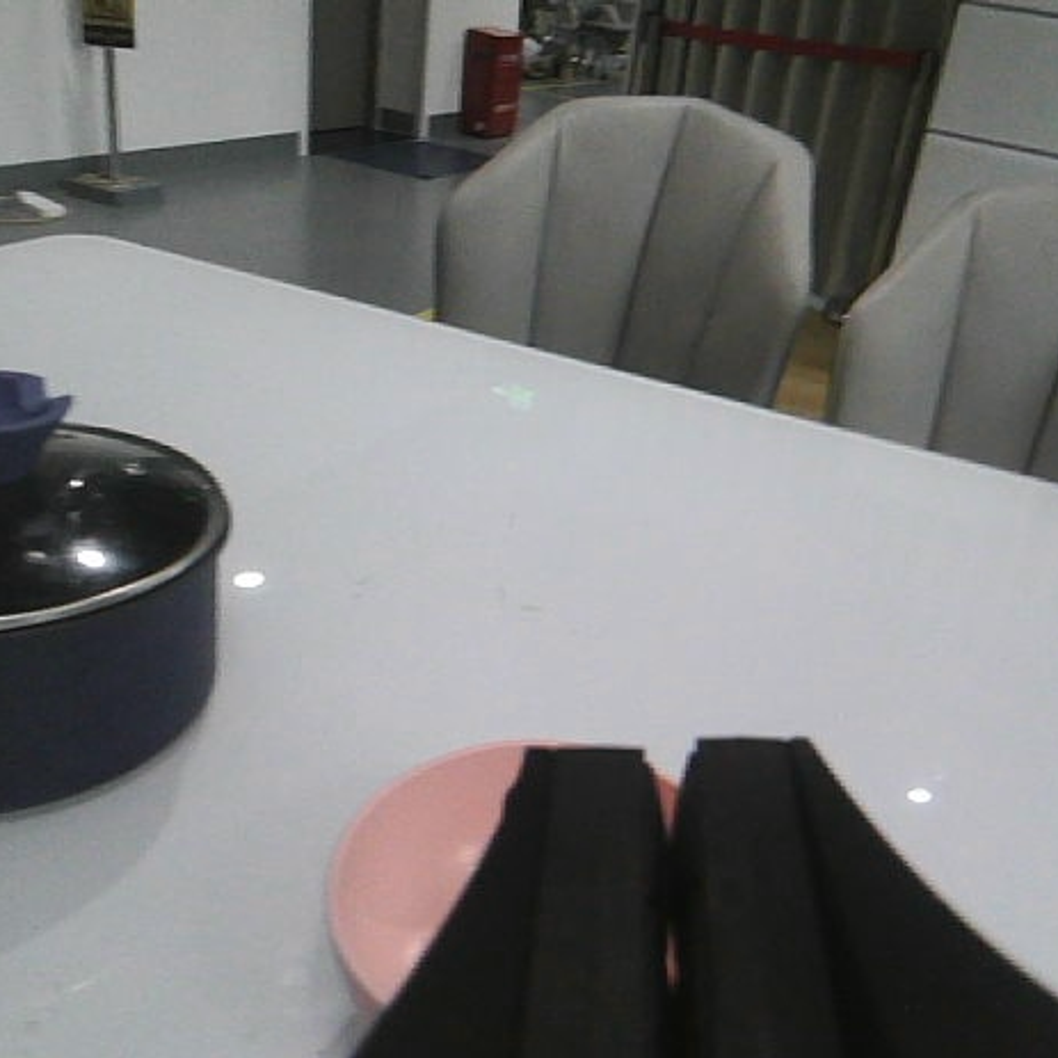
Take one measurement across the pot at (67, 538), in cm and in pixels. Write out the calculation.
Real span ≈ 15.7 cm
Opposite edges: (73, 426), (73, 794)
Span in the image = 794 − 426 = 368 px
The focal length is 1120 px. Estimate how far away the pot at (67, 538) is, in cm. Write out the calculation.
Distance from the camera = focal length × real span / span in the image = 1120 × 15.7 / 368 = 47.8 cm
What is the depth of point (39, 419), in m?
0.434
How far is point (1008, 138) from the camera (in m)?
2.193
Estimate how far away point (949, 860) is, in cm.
47.5
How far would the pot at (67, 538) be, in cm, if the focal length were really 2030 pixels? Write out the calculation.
Distance from the camera = focal length × real span / span in the image = 2030 × 15.7 / 368 = 86.6 cm
